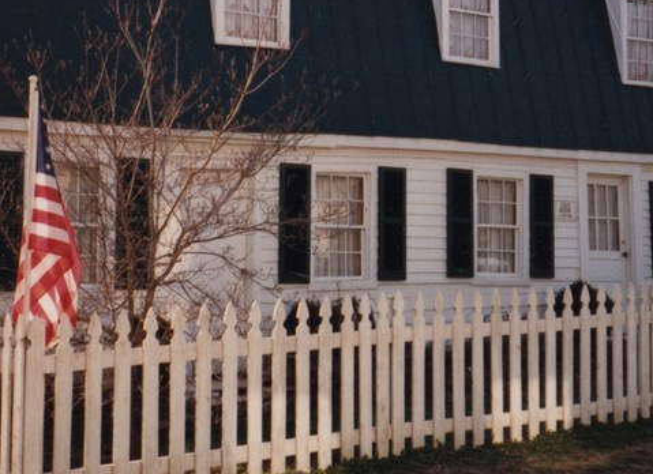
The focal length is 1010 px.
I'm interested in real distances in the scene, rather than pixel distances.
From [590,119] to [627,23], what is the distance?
190 centimetres

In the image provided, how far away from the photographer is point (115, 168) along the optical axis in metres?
8.40

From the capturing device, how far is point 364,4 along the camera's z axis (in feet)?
43.3

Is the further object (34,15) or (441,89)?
(441,89)

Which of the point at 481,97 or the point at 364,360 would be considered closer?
the point at 364,360

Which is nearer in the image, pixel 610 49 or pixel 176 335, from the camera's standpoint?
pixel 176 335

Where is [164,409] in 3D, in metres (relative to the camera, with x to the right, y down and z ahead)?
(-1.51, 1.60, 9.45)

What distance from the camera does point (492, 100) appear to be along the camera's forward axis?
46.6 ft

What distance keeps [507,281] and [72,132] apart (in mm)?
7562

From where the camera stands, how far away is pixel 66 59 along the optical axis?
10716 millimetres

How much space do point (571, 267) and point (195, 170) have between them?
8.43 meters

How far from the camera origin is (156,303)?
1009 cm

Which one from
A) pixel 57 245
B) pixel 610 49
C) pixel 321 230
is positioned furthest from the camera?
pixel 610 49

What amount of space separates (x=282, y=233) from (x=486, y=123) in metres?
3.53

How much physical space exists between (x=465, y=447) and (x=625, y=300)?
250 inches

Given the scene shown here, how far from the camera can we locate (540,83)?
1474cm

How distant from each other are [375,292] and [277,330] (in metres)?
5.83

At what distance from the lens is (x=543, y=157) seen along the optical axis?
14755 mm

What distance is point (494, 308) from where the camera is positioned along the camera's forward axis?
29.8ft

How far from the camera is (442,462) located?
8303mm

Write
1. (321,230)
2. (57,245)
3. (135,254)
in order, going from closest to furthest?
(57,245) → (135,254) → (321,230)

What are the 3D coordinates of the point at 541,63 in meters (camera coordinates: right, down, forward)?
(3.17, -2.56, 14.83)

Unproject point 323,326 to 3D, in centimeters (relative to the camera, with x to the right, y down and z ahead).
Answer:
(-2, 69, 785)
